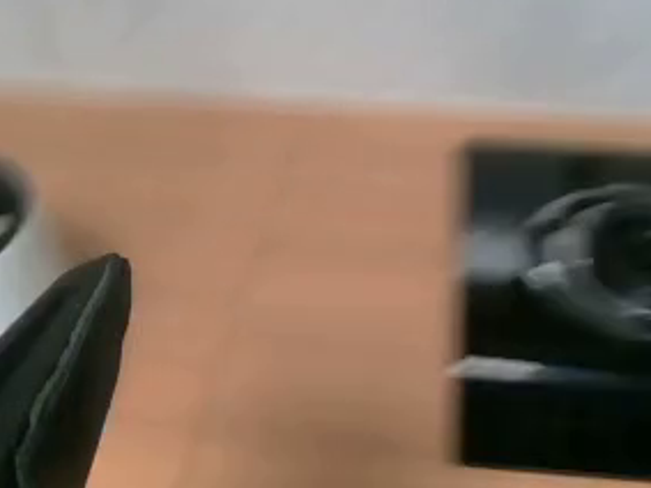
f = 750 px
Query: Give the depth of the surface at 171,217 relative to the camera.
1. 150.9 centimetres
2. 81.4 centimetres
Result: 2
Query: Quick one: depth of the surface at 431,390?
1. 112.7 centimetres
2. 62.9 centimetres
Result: 2
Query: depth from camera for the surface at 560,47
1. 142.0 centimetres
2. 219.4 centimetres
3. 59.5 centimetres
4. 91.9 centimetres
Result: 4
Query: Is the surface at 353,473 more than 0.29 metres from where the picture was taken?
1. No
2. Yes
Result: 2
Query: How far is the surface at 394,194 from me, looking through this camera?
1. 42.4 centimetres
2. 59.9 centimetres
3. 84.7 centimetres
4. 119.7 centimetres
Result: 3
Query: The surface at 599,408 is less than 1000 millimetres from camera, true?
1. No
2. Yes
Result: 2
